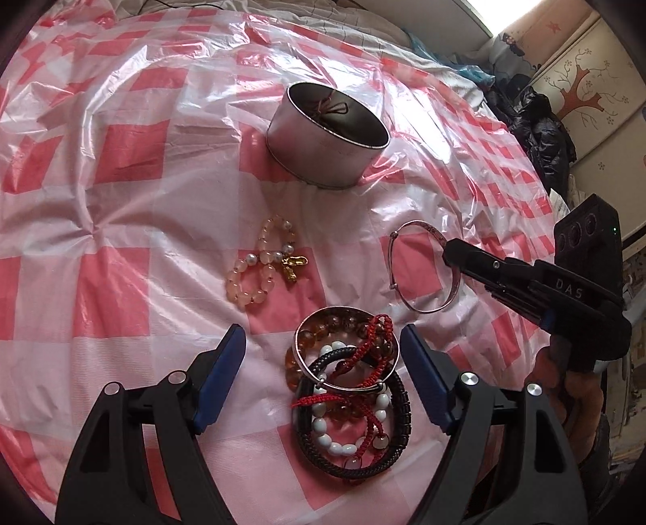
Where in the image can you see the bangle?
[424,310]

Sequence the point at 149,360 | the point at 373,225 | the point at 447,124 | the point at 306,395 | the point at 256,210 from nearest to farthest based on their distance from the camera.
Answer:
the point at 149,360, the point at 306,395, the point at 256,210, the point at 373,225, the point at 447,124

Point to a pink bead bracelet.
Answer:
(259, 279)

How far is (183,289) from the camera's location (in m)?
0.12

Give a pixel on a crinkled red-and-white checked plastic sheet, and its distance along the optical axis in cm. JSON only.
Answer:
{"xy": [121, 154], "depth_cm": 12.3}

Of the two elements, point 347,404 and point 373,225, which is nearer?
point 347,404

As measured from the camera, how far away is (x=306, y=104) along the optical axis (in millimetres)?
202

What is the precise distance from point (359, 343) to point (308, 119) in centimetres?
15.8

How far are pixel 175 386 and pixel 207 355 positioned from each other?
2.2 cm

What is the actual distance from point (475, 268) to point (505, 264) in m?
0.02

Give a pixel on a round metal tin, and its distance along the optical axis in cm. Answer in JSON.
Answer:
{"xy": [319, 162], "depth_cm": 17.7}

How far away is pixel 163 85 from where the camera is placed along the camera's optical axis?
6.08 inches

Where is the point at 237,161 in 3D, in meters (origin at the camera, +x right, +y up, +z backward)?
(-0.061, 0.074, -0.165)

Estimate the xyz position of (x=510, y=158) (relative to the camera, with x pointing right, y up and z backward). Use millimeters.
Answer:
(602, 331, -565)

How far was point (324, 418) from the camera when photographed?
12.1cm

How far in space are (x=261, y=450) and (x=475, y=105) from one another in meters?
1.08

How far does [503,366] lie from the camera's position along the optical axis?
0.623ft

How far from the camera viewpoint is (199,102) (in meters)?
0.17

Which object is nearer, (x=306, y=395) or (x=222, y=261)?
(x=306, y=395)

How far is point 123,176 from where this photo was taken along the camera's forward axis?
123mm

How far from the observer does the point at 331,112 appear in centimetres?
21.5
